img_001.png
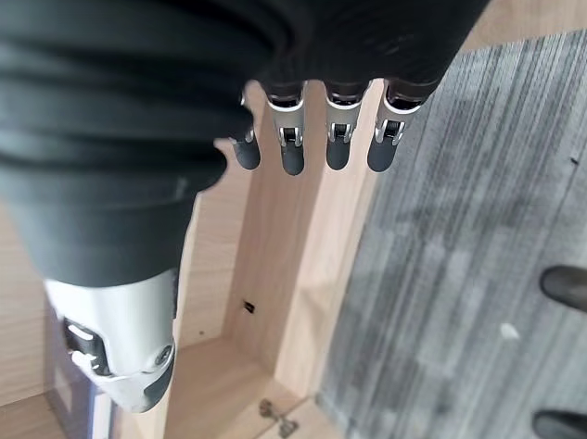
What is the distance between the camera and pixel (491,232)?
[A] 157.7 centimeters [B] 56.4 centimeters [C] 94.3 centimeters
B
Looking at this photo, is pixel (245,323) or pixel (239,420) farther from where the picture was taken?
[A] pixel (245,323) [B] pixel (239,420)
A
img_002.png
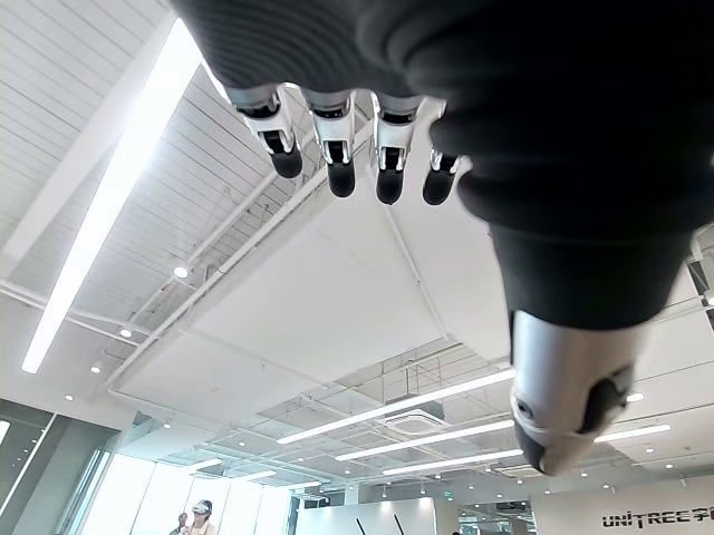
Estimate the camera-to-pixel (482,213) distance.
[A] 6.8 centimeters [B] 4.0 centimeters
A
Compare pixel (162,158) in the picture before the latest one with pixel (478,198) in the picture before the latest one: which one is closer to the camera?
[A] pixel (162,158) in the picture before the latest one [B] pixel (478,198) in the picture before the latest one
A
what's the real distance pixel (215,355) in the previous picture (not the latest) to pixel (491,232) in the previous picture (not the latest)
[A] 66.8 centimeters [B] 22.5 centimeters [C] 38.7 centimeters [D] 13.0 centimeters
A
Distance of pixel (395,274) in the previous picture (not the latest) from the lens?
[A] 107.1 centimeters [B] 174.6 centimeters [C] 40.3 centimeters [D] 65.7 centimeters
D
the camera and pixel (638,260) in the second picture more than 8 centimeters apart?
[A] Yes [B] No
B
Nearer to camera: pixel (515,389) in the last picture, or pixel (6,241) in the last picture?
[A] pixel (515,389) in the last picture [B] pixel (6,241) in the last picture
A
